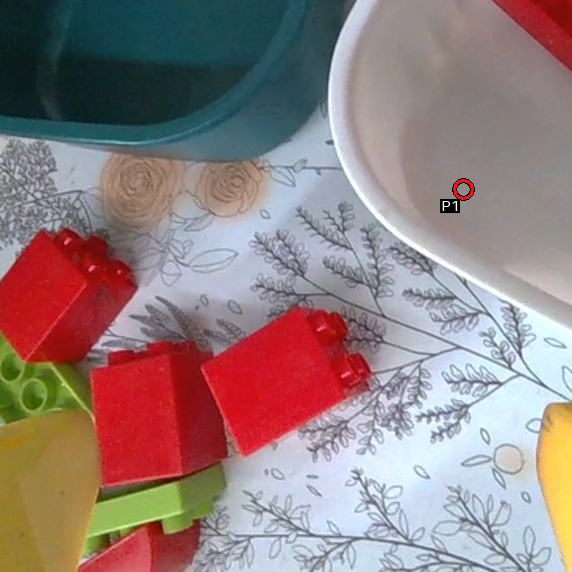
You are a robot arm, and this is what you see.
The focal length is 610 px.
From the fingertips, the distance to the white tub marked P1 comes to 132 mm.
